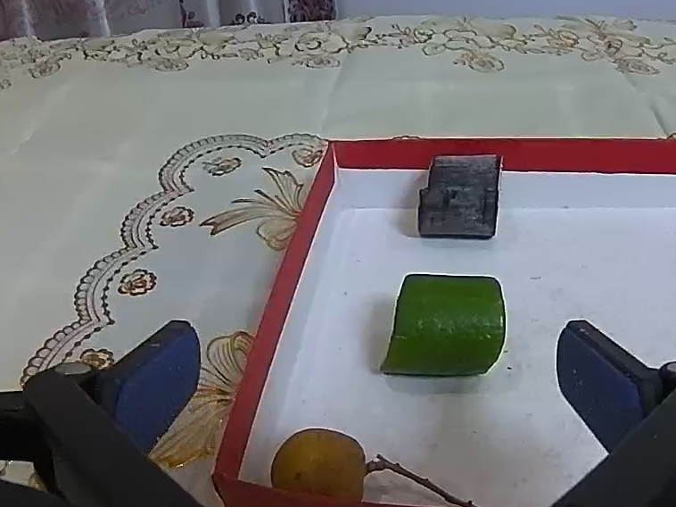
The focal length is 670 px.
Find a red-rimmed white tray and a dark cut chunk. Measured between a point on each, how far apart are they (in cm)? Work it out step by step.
Red-rimmed white tray: at (610, 151), depth ~ 30.2 cm
Dark cut chunk: at (460, 195), depth ~ 27.6 cm
Gap in the image plane ~ 7.7 cm
Depth gap = 30.2 - 27.6 = 2.6 cm
Total distance = sqrt(gap in the image plane**2 + depth gap**2) = sqrt(7.7**2 + 2.6**2) = 8.1 cm
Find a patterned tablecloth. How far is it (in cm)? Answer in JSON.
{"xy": [29, 185], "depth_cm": 35.5}
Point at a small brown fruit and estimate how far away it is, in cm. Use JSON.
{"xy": [320, 465], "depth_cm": 16.6}
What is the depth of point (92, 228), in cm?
31.5
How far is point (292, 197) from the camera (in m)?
0.34
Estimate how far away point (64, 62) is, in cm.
53.0
